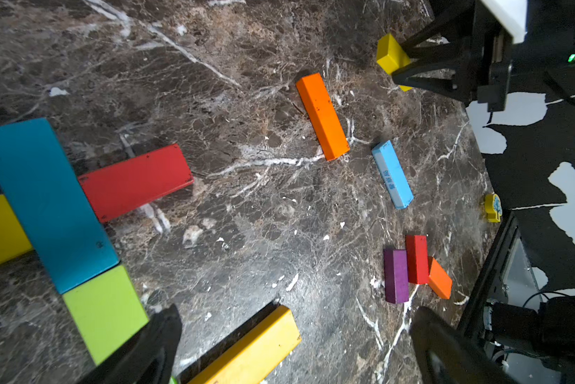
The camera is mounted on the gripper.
Ignoring left-right and up-down, how far ahead of the fingers along the gripper's pointing direction is the long yellow block seen at (241, 355)?
0.041 m
Sideways, where's the green block seen at (106, 311) compared to the fingertips?
left: 0.108 m
Which horizontal and vertical shift centers the end effector on the long yellow block seen at (241, 355)?
left: 0.037 m; down: 0.098 m
Would lining up on the blue block seen at (45, 201) mean heading right? Reply YES or NO.
NO
If the hand keeps moving straight where it points, how far until the fingertips are level with the blue block seen at (45, 201)?
0.050 m
Does the red block seen at (134, 181) appear on the left or right relative to the tool tip?
left
how far till the fingertips are even with the red block seen at (134, 181)
0.077 m
How far does the green block seen at (106, 311) lie from the point of view of this shot?
0.138 m
